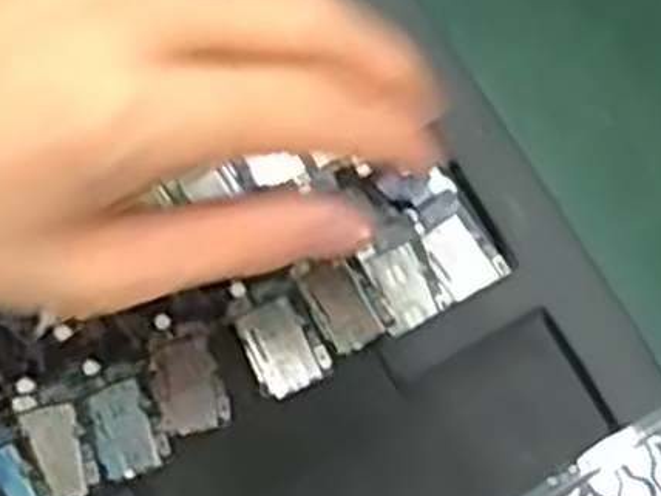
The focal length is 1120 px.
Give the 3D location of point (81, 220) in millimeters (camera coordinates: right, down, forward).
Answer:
(-52, -6, 251)

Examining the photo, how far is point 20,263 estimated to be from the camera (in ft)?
0.84

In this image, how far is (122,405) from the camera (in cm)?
37.0

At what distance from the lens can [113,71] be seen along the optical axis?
0.24 m

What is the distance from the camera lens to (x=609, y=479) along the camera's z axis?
1.031ft

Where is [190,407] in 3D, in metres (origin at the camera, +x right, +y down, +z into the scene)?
(-0.043, 0.050, 0.366)

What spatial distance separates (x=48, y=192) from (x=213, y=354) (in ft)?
0.44

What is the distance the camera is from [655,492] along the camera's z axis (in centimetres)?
31.2

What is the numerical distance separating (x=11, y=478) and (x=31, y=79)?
0.17m

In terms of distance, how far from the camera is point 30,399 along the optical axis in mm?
372

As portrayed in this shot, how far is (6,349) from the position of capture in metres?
0.38

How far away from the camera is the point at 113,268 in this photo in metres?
0.26

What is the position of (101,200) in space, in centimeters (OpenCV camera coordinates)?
(-4.8, -1.0, 24.9)

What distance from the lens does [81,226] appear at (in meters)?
0.25

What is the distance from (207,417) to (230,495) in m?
0.03

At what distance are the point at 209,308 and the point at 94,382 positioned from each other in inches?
1.63

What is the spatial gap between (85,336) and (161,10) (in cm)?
16.0
